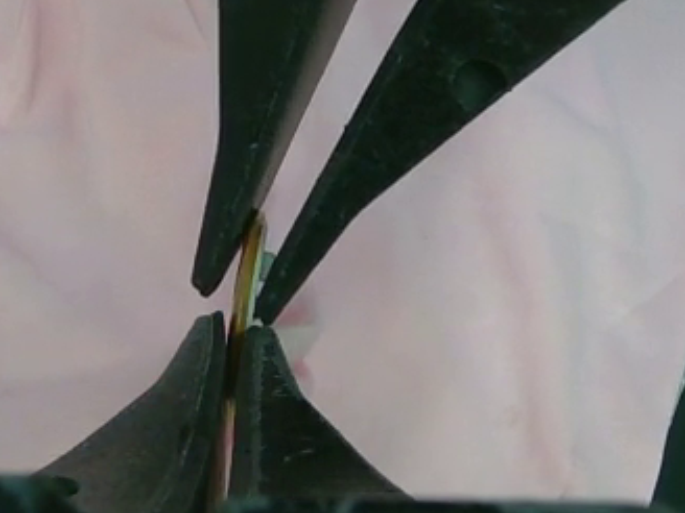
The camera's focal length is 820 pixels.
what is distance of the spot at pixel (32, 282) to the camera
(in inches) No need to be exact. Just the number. 10
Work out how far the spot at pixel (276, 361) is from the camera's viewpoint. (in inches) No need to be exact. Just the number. 5
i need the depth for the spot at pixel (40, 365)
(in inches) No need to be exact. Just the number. 9
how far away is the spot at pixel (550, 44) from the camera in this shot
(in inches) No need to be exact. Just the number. 4
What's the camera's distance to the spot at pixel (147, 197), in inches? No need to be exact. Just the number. 11
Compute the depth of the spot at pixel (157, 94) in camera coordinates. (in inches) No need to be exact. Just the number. 11
